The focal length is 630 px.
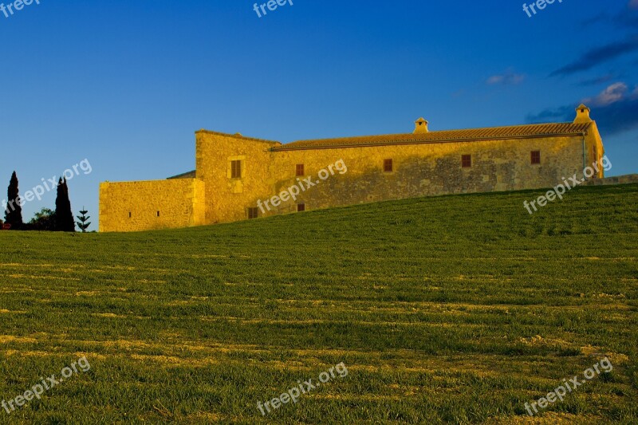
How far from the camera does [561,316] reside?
1142 cm

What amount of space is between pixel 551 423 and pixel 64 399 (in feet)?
17.0

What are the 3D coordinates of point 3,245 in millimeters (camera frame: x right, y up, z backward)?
(-11711, -1214, -23484)

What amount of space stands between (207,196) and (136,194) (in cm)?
502

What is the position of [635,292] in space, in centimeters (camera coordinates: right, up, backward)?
(691, -174, -1383)

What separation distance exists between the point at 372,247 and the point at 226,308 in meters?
11.3

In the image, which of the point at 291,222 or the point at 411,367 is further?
the point at 291,222

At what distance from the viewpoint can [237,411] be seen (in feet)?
21.8

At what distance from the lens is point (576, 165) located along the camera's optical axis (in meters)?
39.4

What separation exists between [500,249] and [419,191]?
20.2m

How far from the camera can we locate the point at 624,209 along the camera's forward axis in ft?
89.2

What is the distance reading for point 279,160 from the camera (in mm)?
44688

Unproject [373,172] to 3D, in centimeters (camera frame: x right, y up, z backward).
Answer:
(369, 269, -4272)

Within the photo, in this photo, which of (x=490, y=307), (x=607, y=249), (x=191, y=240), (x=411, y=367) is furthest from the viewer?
(x=191, y=240)

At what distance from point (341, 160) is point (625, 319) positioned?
32682 millimetres

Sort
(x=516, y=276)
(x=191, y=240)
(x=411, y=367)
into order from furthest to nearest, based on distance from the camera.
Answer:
(x=191, y=240), (x=516, y=276), (x=411, y=367)

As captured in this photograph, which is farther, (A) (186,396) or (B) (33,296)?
(B) (33,296)

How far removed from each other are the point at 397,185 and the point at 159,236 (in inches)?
729

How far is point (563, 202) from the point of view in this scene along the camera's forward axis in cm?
3002

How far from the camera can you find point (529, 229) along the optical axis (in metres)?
25.3

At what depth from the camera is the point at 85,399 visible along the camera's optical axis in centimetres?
700

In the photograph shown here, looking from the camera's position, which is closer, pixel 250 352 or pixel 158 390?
pixel 158 390

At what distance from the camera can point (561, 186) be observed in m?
36.3
